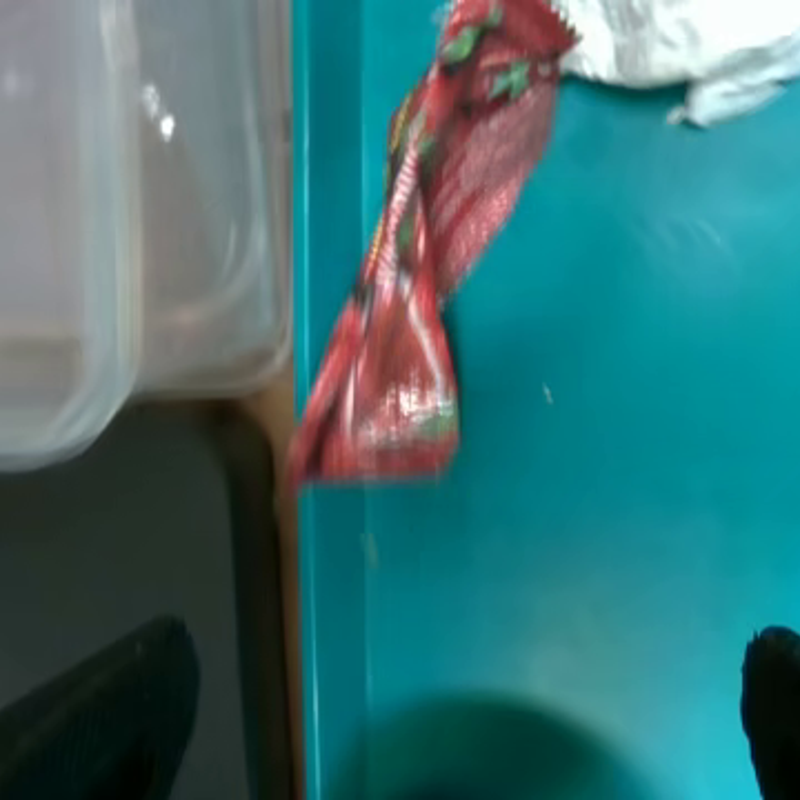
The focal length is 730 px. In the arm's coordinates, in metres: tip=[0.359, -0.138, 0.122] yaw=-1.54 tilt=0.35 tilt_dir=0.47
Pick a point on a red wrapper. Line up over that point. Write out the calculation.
Red wrapper: pixel (474, 118)
Going straight down, the gripper lands at: (532, 456)
Error right in the image ≈ -0.013 m
Error up in the image ≈ 0.088 m
Image right, in the arm's axes = (cos(yaw), sin(yaw)) = (cos(-1.54), sin(-1.54)) = (0.031, -1.000)
Image up, in the arm's axes = (-sin(yaw), cos(yaw)) = (1.000, 0.031)
Move = error right × image right + error up × image up = -0.013 × (0.031, -1.000) + 0.088 × (1.000, 0.031) = (0.088, 0.016) m
Target = tip + move = (0.359, -0.138) + (0.088, 0.016) = (0.447, -0.122) m
Distance to move = √(0.088² + 0.016²) = 0.089 m
Lined up before moving (within 0.02 m)? 0.089 ≥ 0.02, so no
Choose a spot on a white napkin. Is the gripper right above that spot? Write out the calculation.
White napkin: pixel (734, 47)
Going straight down, the gripper lands at: (532, 456)
Error right in the image ≈ 0.047 m
Error up in the image ≈ 0.107 m
Image right, in the arm's axes = (cos(yaw), sin(yaw)) = (cos(-1.54), sin(-1.54)) = (0.031, -1.000)
Image up, in the arm's axes = (-sin(yaw), cos(yaw)) = (1.000, 0.031)
Move = error right × image right + error up × image up = 0.047 × (0.031, -1.000) + 0.107 × (1.000, 0.031) = (0.108, -0.044) m
Target = tip + move = (0.359, -0.138) + (0.108, -0.044) = (0.467, -0.182) m
Distance to move = √(0.108² + (-0.044)²) = 0.117 m
Lined up (within 0.02 m)? 0.117 ≥ 0.02, so no
